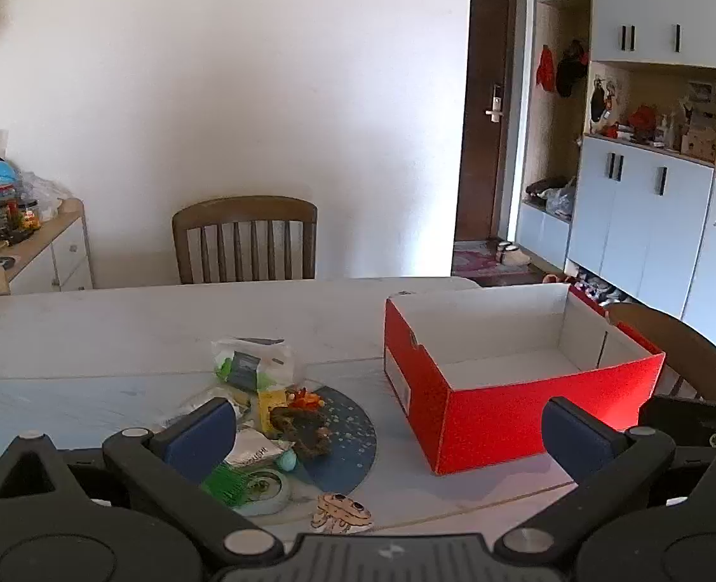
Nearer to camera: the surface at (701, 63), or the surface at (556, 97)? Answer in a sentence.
Looking at the surface at (701, 63) and the surface at (556, 97), what sits nearer the lens is the surface at (701, 63).
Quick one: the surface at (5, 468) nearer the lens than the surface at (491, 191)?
yes
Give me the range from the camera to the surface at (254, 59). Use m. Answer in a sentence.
The surface at (254, 59) has a depth from the camera of 1.32 metres.
